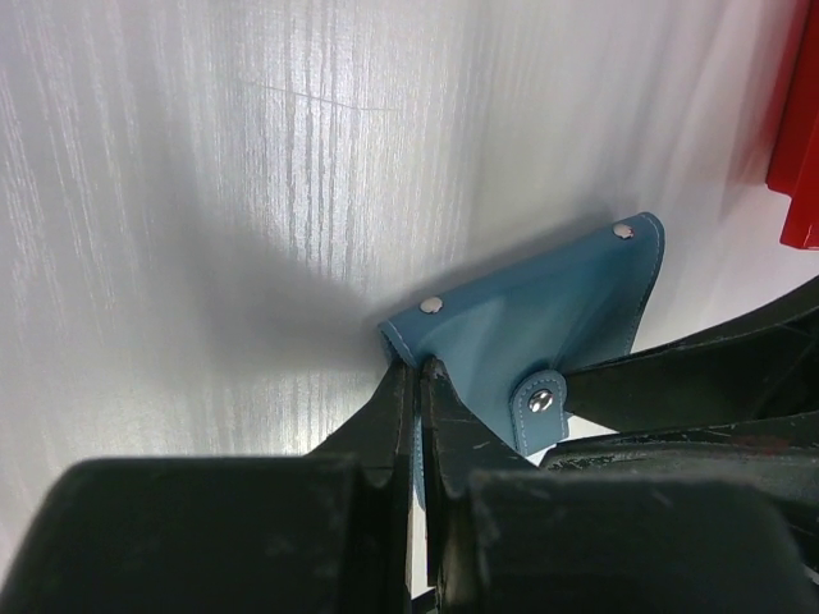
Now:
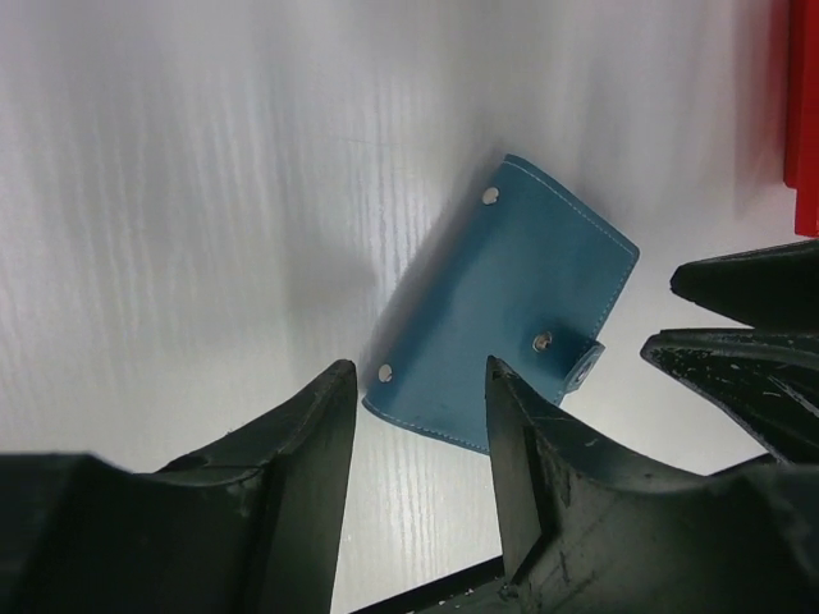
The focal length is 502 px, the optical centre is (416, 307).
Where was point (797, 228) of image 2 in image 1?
[784, 238]
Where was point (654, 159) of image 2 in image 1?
[661, 150]
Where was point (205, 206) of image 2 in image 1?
[75, 187]
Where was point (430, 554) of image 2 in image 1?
hidden
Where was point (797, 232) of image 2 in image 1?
[783, 242]
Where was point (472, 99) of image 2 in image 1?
[481, 54]
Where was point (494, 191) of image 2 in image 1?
moved
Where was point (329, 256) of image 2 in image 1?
[273, 263]
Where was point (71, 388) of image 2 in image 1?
out of view
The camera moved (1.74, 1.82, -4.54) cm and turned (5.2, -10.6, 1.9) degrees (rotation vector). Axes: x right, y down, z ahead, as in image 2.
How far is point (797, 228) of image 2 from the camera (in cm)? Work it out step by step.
Same point in image 1: (784, 238)
Lens distortion: small
With the camera's turn undone = (784, 238) rotated by (-5.2, 10.6, -1.9) degrees = (944, 260)
Disparity in x = 944 − 797 = 147 px
Pixels from centre = 944 − 416 = 528 px
Depth = (focal length × move right − pixels from centre × move ahead) ÷ disparity = (502 × 1.74 − 528 × (-4.54)) ÷ 147 = (873.48 − (-2397.12)) ÷ 147 = 3270.6 ÷ 147 = 22.2 cm
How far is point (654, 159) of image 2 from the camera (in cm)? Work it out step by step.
Same point in image 1: (661, 150)
Lens distortion: small
With the camera's turn undone = (661, 150) rotated by (-5.2, 10.6, -1.9) degrees = (775, 174)
Disparity in x = 775 − 654 = 121 px
Pixels from centre = 775 − 416 = 359 px
Depth = (focal length × move right − pixels from centre × move ahead) ÷ disparity = (502 × 1.74 − 359 × (-4.54)) ÷ 121 = (873.48 − (-1629.86)) ÷ 121 = 2503.34 ÷ 121 = 20.7 cm
